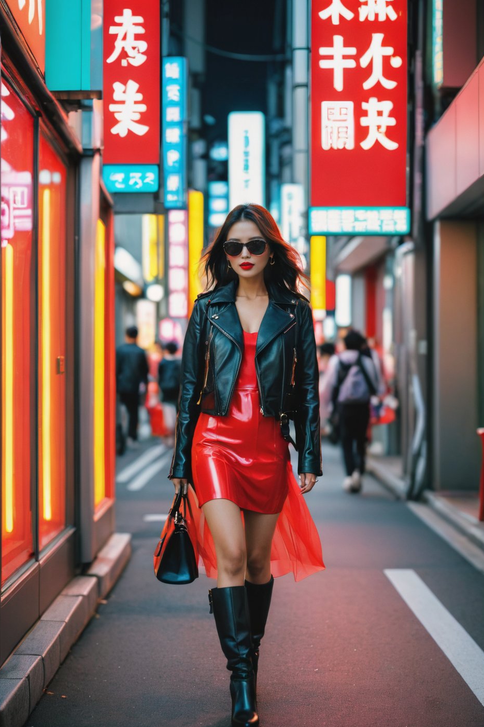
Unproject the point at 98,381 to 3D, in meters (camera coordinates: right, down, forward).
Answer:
(-1.12, 0.14, 6.03)

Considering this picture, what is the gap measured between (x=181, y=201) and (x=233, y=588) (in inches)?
229

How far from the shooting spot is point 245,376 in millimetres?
3385

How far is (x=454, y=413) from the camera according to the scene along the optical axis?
342 inches

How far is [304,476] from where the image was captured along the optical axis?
138 inches

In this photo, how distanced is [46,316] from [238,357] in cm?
170

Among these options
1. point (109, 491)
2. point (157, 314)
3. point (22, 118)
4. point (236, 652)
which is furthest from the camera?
point (157, 314)

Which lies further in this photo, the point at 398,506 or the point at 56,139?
the point at 398,506

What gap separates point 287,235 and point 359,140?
624 inches

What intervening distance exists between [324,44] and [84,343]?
3.09m

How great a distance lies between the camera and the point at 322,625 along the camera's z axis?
4724mm

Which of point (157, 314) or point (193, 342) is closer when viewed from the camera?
point (193, 342)

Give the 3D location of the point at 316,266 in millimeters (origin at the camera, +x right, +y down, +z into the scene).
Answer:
(1740, -2255, 18059)

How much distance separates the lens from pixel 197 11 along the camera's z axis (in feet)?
115

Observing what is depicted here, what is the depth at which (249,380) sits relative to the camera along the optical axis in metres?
3.38

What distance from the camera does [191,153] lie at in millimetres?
31233

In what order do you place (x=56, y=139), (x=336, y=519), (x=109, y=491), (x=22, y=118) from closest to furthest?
(x=22, y=118) → (x=56, y=139) → (x=109, y=491) → (x=336, y=519)

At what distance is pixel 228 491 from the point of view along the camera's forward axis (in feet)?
10.7

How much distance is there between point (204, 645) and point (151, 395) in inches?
550

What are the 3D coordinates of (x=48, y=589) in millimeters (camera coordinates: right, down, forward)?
(-1079, 1260, 4334)

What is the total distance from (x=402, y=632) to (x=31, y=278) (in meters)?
2.92

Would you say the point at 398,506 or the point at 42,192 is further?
the point at 398,506

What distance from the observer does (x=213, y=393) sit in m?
3.41
